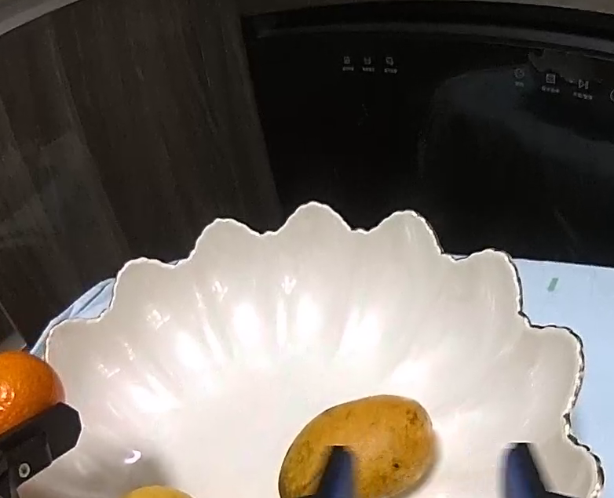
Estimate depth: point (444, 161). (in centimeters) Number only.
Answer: 46.2
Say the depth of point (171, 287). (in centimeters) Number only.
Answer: 29.7
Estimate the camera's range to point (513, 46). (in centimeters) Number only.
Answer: 34.5
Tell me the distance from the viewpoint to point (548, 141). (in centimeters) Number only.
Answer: 36.6
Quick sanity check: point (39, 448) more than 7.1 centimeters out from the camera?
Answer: yes
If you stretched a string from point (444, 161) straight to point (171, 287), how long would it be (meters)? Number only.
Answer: 0.295
